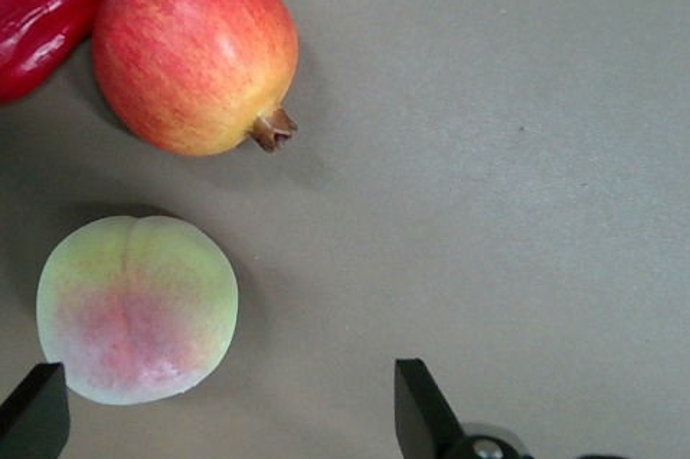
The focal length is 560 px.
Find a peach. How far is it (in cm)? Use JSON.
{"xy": [137, 311], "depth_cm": 19.8}
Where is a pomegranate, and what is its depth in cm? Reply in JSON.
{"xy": [195, 52], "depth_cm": 18.5}
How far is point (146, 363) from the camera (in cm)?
19.7
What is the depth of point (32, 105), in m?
0.259
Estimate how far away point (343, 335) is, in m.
0.259
